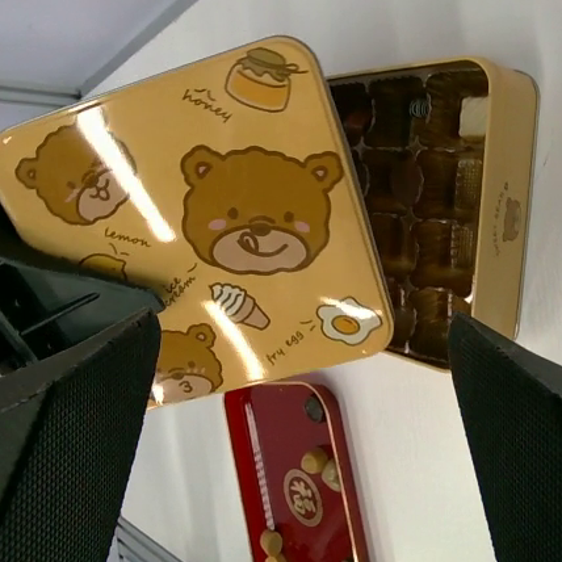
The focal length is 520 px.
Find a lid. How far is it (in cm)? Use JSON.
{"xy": [197, 183], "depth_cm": 26.6}
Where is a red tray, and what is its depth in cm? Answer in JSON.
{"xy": [317, 519], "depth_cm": 48.9}
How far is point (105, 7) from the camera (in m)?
0.606
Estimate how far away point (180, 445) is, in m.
0.684
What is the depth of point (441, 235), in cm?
32.8
